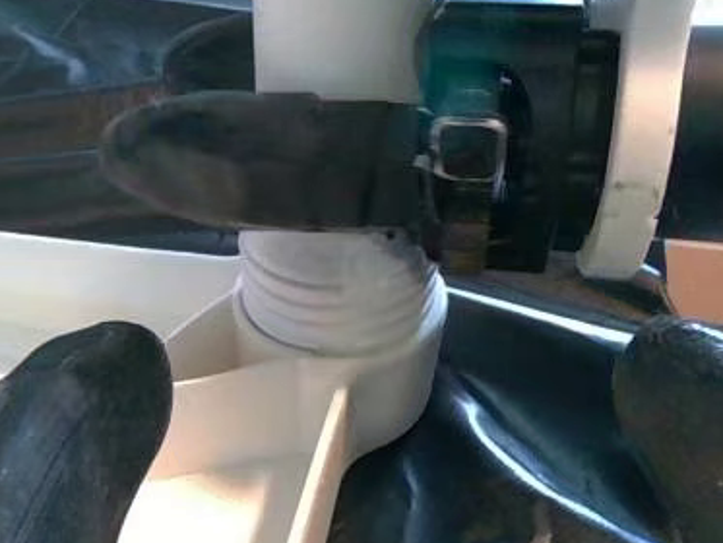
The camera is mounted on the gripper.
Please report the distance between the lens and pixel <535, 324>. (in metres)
It's roughly 0.232m from the lens.
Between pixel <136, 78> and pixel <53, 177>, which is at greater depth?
Pixel <136, 78>.
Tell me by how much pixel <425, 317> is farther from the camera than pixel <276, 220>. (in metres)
Around 0.039m deeper.
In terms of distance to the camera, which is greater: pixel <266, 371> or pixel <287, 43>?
Pixel <266, 371> is further away.
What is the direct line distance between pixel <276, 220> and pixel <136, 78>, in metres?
Best guess: 0.220m.
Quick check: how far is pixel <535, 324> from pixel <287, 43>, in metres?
Around 0.124m, point to point.
